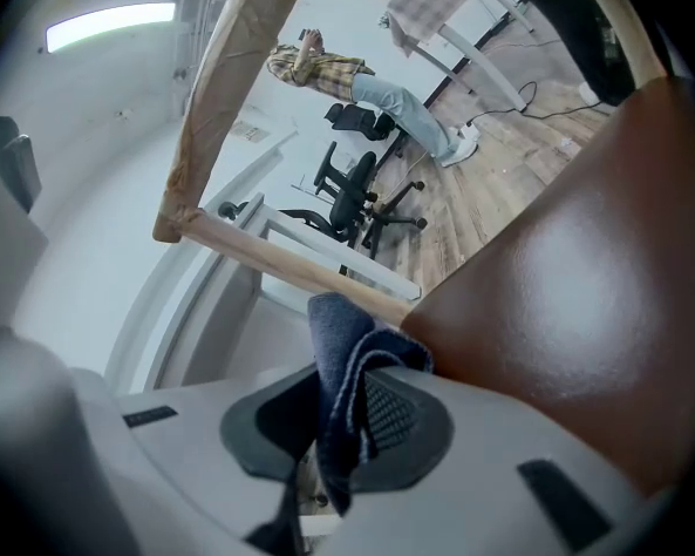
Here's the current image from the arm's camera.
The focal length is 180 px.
For this image, determine the depth of the point at (458, 343). (Unit: millimetres) Number only.
Answer: 105
Can you tell how far the point at (476, 353) is from the camera, in millimetres? Number only.
Answer: 91
what is distance of the point at (483, 139) to the camera
(Unit: millimetres) Number only.
Answer: 644
The point at (244, 130) — depth, in millimetres? Number only.
Answer: 1700
For the point at (251, 321) and the point at (331, 432), how much farther from the camera is the first, in millimetres? Number only.
Answer: 1113
is the camera less than 820 millimetres away from the point at (236, 190)
Answer: no
How far do you reckon the point at (458, 343) is from the point at (236, 190), in millimetres? Number only.
Answer: 2049
